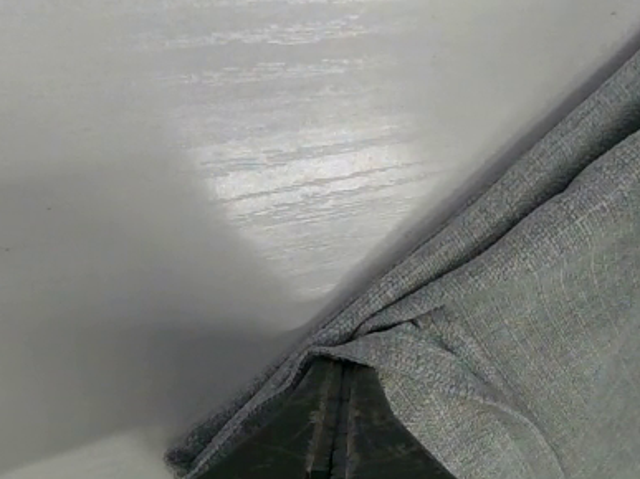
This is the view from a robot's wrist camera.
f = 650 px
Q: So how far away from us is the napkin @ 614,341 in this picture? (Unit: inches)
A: From where the picture was taken, the napkin @ 614,341 is about 7 inches away.
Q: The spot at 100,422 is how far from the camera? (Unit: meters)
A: Along the camera's viewing axis, the spot at 100,422 is 0.13 meters out.
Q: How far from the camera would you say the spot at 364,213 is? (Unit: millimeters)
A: Measured from the camera, the spot at 364,213 is 138 millimeters away.
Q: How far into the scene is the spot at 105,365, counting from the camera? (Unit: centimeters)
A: The z-distance from the camera to the spot at 105,365 is 13 centimeters.
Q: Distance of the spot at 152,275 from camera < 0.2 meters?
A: yes
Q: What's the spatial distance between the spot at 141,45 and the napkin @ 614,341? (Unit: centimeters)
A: The Euclidean distance from the spot at 141,45 to the napkin @ 614,341 measures 15 centimeters.
